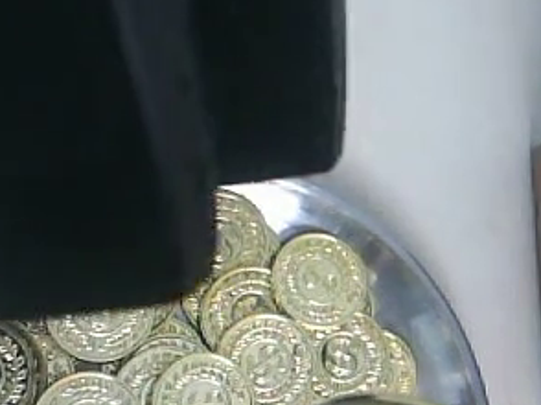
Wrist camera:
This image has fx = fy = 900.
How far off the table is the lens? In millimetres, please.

The camera is at 308 millimeters.

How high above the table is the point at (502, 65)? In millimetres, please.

It's 0 millimeters up.

